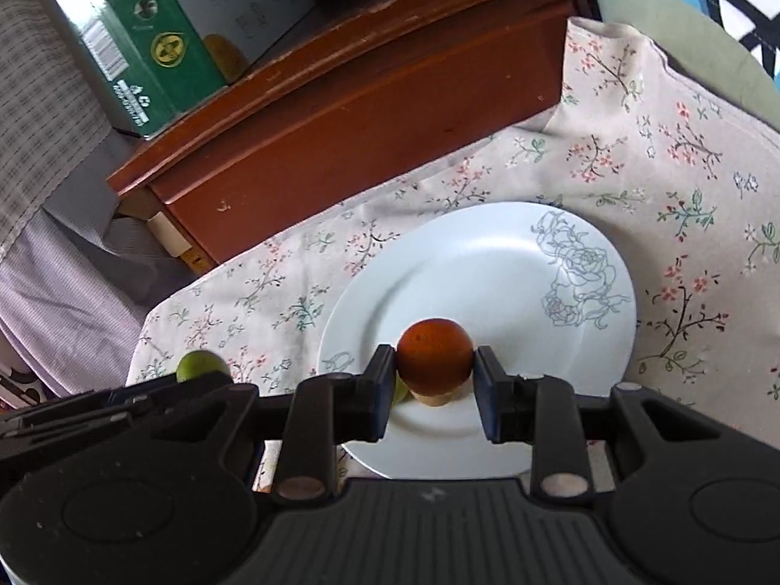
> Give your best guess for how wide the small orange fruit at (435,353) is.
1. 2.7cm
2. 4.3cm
1. 2.7cm
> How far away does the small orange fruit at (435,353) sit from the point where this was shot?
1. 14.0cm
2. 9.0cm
1. 14.0cm
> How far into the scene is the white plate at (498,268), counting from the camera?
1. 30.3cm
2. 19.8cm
1. 30.3cm
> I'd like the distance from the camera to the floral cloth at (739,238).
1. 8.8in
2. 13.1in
1. 8.8in
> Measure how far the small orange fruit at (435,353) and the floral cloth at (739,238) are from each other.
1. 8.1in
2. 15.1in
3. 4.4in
1. 8.1in
